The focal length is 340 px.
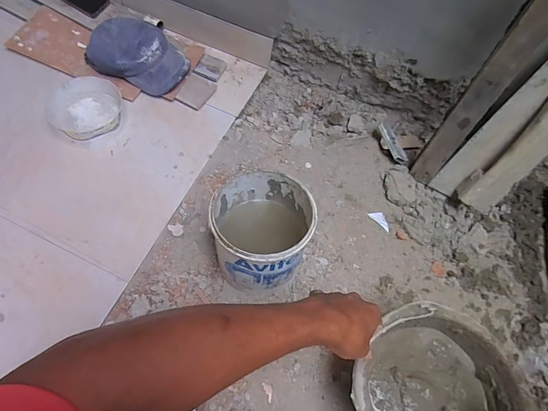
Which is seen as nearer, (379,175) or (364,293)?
(364,293)

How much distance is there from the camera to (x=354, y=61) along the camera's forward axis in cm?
85.5

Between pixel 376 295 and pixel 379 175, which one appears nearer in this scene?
pixel 376 295

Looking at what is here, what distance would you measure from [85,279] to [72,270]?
0.034m

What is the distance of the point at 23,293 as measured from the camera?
0.616 m

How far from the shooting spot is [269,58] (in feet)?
3.027

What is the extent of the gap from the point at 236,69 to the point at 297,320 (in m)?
0.799

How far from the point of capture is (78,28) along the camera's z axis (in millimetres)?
864

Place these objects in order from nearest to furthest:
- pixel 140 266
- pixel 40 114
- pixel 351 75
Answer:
pixel 140 266 < pixel 40 114 < pixel 351 75

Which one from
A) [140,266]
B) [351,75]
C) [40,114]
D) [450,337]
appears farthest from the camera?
[351,75]

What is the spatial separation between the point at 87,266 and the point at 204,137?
0.397m

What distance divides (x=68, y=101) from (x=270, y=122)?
50.2 cm

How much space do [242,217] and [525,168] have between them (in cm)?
59.4

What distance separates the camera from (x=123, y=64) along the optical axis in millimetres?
811

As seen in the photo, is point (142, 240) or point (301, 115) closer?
point (142, 240)

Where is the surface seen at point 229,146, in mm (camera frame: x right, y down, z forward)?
(-114, -147, 836)

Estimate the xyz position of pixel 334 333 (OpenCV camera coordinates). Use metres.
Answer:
(0.057, 0.122, 0.328)

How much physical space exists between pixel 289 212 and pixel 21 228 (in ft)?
1.820

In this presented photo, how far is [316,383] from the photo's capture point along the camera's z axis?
2.003ft

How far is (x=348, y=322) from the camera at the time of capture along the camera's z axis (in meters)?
0.344

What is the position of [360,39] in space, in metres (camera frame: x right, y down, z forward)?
(0.196, -0.385, 0.799)

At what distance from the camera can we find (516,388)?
0.526m

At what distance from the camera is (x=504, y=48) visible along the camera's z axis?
588 mm
